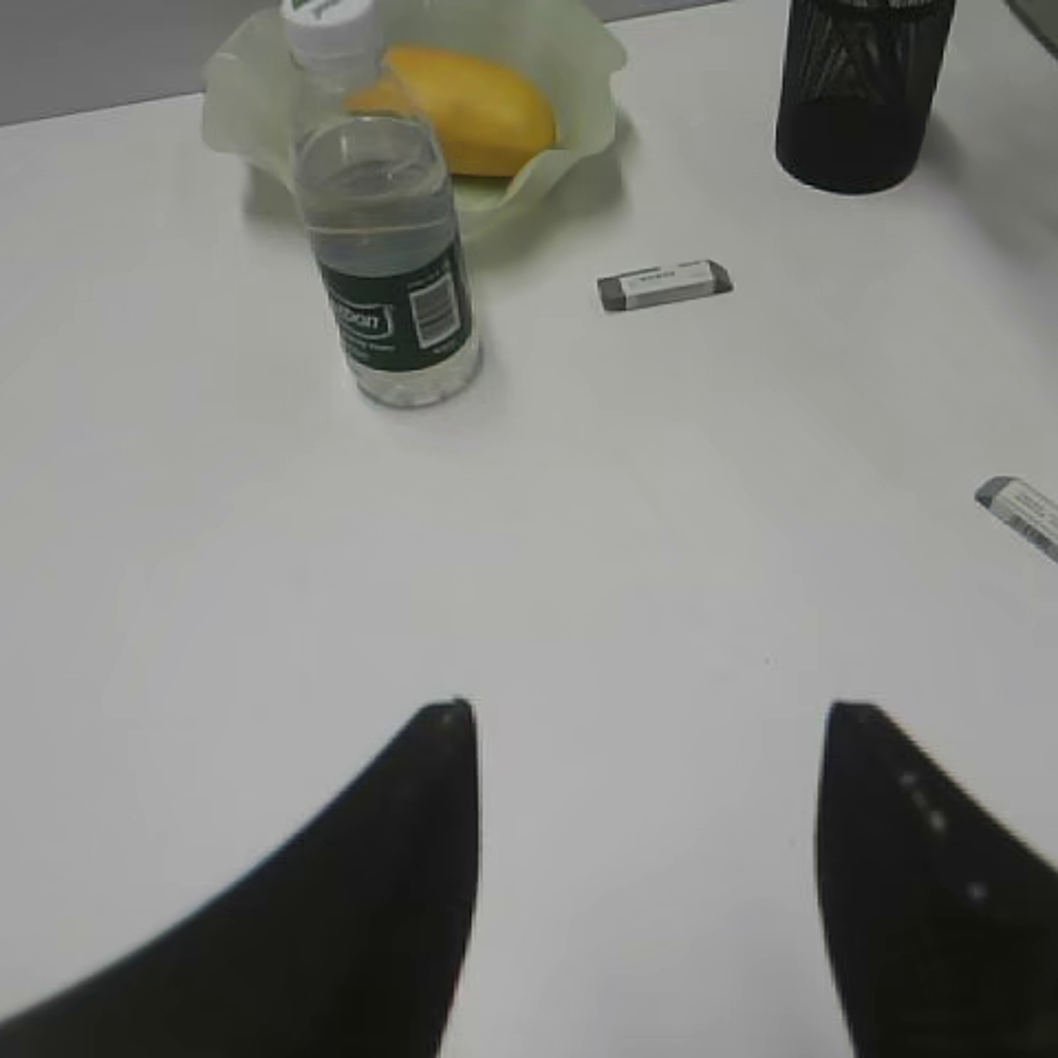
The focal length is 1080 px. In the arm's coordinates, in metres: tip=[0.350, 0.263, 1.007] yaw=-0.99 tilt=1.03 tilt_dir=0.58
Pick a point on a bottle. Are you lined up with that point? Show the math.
Bottle: at (384, 252)
Where the gripper would land if lowered vertically: below the image
Gap right in the image: about -0.097 m
Gap up in the image: about 0.281 m
Image right, in the arm's axes = (cos(yaw), sin(yaw)) = (cos(-0.99), sin(-0.99)) = (0.549, -0.836)
Image up, in the arm's axes = (-sin(yaw), cos(yaw)) = (0.836, 0.549)
Move = gap right * image right + gap up * image up = -0.097 * (0.549, -0.836) + 0.281 * (0.836, 0.549) = (0.182, 0.235) m
New position = tip + move = (0.350, 0.263) + (0.182, 0.235) = (0.532, 0.498) m
Distance to move = sqrt(0.182^2 + 0.235^2) = 0.297 m
Lined up (within 0.02 m)? 0.297 >= 0.02, so no
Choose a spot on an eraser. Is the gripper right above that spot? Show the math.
Eraser: at (1056, 536)
Where the gripper would land if lowered vertically: below the image
Gap right in the image: about 0.165 m
Gap up in the image: about 0.204 m
Image right, in the arm's axes = (cos(yaw), sin(yaw)) = (cos(-0.99), sin(-0.99)) = (0.549, -0.836)
Image up, in the arm's axes = (-sin(yaw), cos(yaw)) = (0.836, 0.549)
Move = gap right * image right + gap up * image up = 0.165 * (0.549, -0.836) + 0.204 * (0.836, 0.549) = (0.261, -0.026) m
New position = tip + move = (0.350, 0.263) + (0.261, -0.026) = (0.611, 0.237) m
Distance to move = sqrt(0.261^2 + (-0.026)^2) = 0.262 m
Lined up (within 0.02 m)? 0.262 >= 0.02, so no
